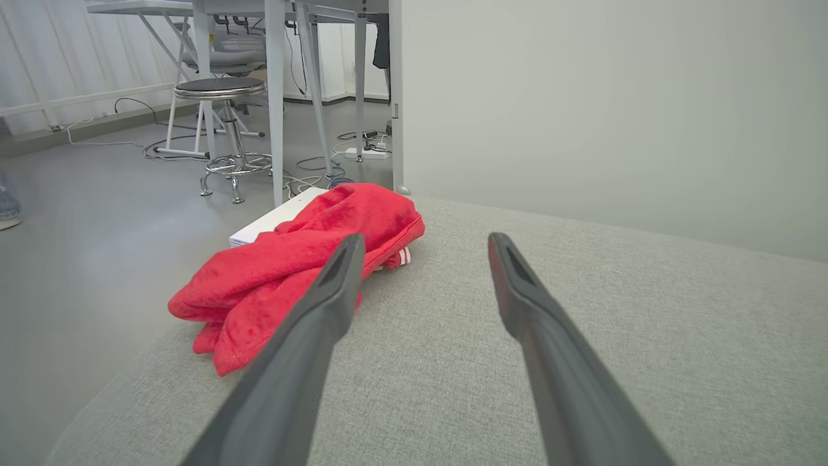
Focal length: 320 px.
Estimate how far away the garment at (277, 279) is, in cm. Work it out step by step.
True size ≈ 22.3 cm
Edge pixels: (203, 327), (406, 198)
Size in the image = √((406 − 203)² + (327 − 198)²) = 241 px
Distance = focal length × true size ÷ size in the image = 320 × 22.3 ÷ 241 = 29.6 cm
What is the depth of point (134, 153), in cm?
193.7
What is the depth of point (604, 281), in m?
0.333
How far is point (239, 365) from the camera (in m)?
0.231
